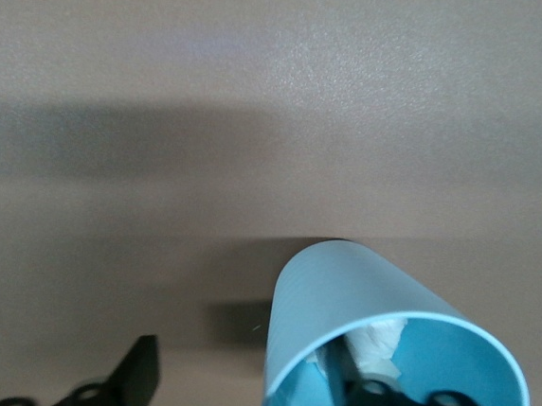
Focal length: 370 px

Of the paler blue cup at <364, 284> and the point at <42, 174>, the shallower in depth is the paler blue cup at <364, 284>.
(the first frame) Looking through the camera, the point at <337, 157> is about 16.7 centimeters away.
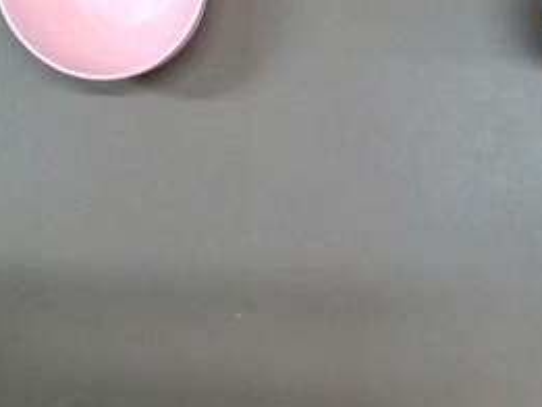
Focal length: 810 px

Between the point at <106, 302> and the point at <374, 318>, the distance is 19.3 centimeters.
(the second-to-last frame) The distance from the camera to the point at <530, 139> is 17.0 centimeters.
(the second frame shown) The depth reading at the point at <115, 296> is 60.4 centimeters.
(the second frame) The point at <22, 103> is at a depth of 61.6 centimeters.
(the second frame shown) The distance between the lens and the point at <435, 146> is 55.5 centimeters.
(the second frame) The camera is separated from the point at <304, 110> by 57.4 centimeters.
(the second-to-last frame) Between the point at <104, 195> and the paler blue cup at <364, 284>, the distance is 12.0 centimeters.
